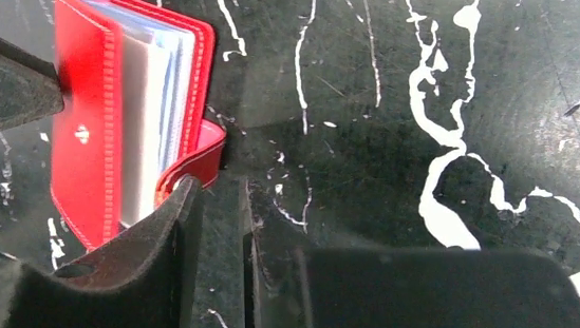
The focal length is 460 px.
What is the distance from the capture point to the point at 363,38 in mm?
156

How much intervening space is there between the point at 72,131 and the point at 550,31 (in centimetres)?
17.3

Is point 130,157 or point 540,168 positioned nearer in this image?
point 540,168

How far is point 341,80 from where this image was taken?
6.47 inches

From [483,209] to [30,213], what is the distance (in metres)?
0.252

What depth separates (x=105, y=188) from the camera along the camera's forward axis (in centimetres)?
17.6

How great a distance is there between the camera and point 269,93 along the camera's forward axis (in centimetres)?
17.7

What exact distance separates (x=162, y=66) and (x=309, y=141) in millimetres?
63

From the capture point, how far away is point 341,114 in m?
0.168

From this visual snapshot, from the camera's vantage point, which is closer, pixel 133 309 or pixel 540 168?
pixel 133 309

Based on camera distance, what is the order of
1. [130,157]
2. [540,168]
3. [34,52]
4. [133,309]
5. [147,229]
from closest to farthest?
[133,309] < [147,229] < [540,168] < [130,157] < [34,52]

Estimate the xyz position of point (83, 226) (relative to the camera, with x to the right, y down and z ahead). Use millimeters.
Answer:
(-92, 28, 198)

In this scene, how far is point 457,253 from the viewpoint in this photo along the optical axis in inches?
1.42

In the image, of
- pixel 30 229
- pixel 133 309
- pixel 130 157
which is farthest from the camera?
pixel 30 229

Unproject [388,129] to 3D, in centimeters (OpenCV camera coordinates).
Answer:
(3.4, -1.2, 16.3)

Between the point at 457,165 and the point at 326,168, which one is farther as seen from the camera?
the point at 326,168

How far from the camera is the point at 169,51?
6.58 inches

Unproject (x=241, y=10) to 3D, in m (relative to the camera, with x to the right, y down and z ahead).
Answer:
(-0.019, -0.059, 0.171)

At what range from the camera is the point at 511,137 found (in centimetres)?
14.8

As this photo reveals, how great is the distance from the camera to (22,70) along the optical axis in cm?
15.7

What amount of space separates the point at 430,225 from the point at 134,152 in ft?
0.371

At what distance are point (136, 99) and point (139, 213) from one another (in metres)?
0.048

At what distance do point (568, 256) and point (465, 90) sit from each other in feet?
0.200
